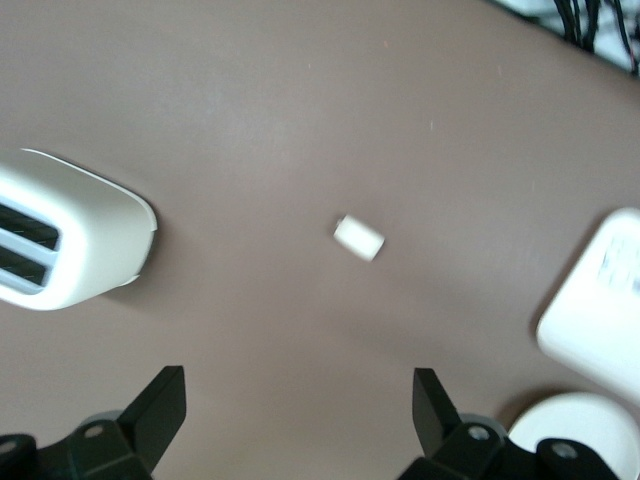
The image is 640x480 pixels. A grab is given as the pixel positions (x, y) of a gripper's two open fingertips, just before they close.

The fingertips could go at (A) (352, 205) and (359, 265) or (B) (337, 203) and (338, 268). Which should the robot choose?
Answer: A

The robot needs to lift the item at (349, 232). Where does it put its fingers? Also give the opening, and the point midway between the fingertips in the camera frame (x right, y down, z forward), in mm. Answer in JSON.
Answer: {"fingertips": [[348, 252], [367, 219]], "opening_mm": 53, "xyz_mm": [48, -11, 536]}

